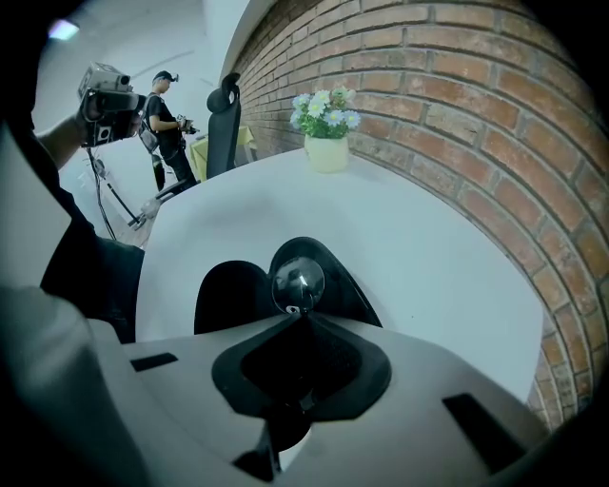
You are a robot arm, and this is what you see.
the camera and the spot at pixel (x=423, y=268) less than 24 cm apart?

yes

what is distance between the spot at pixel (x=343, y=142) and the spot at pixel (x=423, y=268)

29.5 cm

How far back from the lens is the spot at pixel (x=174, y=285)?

16.5 cm

